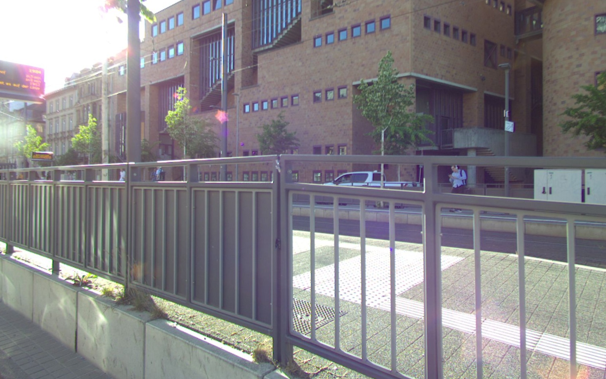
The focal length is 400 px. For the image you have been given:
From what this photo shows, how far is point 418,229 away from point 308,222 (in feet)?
10.7

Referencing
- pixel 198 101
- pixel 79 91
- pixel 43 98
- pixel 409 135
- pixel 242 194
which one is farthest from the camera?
pixel 79 91

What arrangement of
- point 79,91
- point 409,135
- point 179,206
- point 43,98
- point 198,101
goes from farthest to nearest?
point 79,91 → point 198,101 → point 409,135 → point 179,206 → point 43,98

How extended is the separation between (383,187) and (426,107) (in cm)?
1808

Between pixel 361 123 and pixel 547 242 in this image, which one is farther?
pixel 361 123

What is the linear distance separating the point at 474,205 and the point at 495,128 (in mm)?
27179

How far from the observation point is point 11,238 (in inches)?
172

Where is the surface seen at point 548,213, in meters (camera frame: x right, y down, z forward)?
(7.16, 0.66, 12.20)

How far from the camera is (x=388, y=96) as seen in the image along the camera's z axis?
1436cm

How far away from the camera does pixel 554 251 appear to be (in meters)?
7.93

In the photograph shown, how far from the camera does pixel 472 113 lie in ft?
109

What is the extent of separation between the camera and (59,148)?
66.4 meters

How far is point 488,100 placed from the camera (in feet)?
119

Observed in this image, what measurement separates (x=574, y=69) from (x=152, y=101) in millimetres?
42796

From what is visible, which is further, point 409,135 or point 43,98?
point 409,135

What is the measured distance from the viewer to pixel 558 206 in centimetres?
1202

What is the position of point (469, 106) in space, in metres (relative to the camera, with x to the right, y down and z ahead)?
(13.62, -6.61, 33.42)

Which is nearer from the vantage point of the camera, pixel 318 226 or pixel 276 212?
pixel 318 226

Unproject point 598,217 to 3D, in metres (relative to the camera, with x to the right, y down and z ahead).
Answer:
(8.08, 0.73, 11.52)

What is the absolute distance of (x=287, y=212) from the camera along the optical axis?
14.8 metres

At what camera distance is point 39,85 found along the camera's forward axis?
28.7ft

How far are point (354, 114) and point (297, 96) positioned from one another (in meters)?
5.72

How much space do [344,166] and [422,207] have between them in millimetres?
16422
